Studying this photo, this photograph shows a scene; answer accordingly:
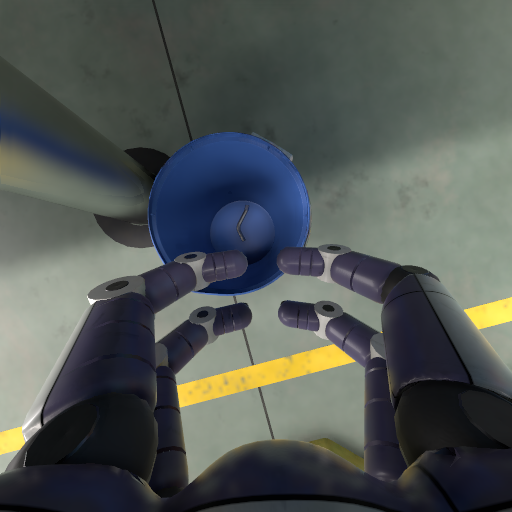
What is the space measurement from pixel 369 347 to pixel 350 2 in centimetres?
98.3

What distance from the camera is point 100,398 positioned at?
1.91 inches

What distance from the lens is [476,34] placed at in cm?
55.6

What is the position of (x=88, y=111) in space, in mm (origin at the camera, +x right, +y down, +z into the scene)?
(-537, -463, 578)

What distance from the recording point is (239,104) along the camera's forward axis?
0.569 meters

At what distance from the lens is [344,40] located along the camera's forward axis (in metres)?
0.563

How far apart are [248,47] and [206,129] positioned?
28.9cm

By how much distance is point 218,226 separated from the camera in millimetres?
566

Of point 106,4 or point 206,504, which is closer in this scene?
point 206,504

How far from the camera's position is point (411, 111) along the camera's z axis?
559 mm

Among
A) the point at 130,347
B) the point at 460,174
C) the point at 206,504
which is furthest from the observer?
the point at 460,174

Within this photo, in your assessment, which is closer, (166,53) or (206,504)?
(206,504)

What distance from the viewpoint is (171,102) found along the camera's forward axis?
0.573 meters

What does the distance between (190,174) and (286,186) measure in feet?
0.637

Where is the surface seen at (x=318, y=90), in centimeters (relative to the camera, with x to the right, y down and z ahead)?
(19.6, -51.8, 56.4)

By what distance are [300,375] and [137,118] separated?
964 mm

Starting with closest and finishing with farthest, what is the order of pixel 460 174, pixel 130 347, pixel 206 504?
1. pixel 206 504
2. pixel 130 347
3. pixel 460 174

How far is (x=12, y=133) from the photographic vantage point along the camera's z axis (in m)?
0.219

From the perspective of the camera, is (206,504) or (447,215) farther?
(447,215)

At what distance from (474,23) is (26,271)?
160.9 cm

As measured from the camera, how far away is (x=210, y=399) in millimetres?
571

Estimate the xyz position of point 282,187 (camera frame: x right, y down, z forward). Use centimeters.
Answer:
(5.5, -14.3, 37.6)

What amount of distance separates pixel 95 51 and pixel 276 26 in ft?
1.910
